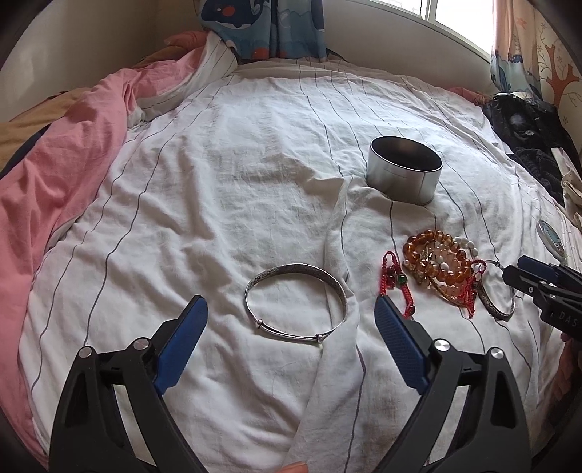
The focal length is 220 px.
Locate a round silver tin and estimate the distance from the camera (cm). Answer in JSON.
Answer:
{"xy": [404, 174], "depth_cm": 21.3}

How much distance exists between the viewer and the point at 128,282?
0.450 ft

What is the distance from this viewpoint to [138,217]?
18.8 cm

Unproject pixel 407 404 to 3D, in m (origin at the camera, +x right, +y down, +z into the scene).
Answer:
(0.067, 0.095, 0.087)

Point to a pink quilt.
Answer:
[65,174]

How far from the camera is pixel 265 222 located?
187 mm

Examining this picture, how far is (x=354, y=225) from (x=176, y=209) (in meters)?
0.17

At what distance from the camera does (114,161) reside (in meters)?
0.24

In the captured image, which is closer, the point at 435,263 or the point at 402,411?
the point at 402,411

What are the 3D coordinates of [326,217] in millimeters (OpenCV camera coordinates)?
(33, -18, 195)

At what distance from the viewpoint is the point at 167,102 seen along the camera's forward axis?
415 millimetres

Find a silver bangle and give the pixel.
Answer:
[295, 304]

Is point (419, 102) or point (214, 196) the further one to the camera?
point (419, 102)

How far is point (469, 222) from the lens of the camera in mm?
215

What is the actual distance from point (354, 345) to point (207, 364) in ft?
0.29

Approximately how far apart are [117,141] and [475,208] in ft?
1.68

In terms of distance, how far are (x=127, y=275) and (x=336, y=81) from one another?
2.571 ft

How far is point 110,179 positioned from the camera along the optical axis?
21.6 centimetres

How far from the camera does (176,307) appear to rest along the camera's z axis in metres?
0.13

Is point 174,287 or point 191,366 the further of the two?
point 174,287
